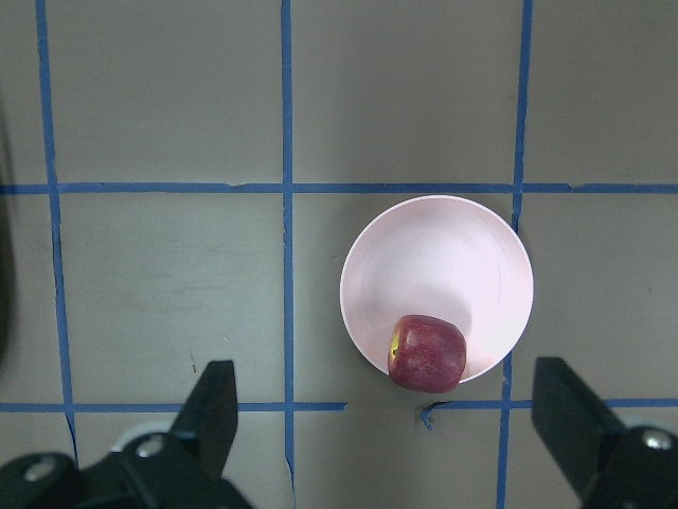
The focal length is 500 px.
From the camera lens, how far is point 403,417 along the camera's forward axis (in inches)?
21.69

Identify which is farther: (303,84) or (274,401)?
(274,401)

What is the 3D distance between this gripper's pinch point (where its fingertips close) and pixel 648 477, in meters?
0.083

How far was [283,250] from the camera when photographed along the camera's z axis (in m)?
0.522

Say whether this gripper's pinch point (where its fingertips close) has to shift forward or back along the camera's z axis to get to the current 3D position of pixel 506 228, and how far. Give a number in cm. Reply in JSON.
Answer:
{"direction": "forward", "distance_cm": 33.6}

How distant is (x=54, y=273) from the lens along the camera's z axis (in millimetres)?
518

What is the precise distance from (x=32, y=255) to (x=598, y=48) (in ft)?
2.032

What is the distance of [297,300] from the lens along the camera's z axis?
0.529m

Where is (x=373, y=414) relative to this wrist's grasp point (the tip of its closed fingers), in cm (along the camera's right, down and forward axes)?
(1.7, 14.0, 39.0)

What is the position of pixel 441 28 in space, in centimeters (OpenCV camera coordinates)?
(9.3, -22.4, 49.5)

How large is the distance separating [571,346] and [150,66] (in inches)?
20.87

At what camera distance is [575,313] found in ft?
1.768

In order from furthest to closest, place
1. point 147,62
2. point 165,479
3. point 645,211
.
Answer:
point 645,211 > point 147,62 > point 165,479

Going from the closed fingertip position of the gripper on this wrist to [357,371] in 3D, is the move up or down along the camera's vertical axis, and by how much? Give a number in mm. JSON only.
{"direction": "down", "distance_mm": 92}

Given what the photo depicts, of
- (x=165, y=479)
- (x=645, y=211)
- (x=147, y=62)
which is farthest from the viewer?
(x=645, y=211)

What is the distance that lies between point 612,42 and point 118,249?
21.67 inches

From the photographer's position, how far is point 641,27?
500 millimetres

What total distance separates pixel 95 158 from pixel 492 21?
16.65 inches

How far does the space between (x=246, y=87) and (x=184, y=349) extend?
11.10 inches

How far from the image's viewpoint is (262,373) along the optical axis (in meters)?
0.539

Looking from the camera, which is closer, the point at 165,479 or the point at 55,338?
the point at 165,479

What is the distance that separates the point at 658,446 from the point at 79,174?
0.540m

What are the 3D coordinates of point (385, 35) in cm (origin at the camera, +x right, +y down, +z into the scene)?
(3.7, -21.6, 49.5)

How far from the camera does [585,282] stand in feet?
1.754

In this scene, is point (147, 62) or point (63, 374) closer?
point (147, 62)

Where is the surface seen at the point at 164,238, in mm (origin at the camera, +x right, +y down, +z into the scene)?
(-190, -15, 516)

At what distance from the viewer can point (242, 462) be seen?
553 millimetres
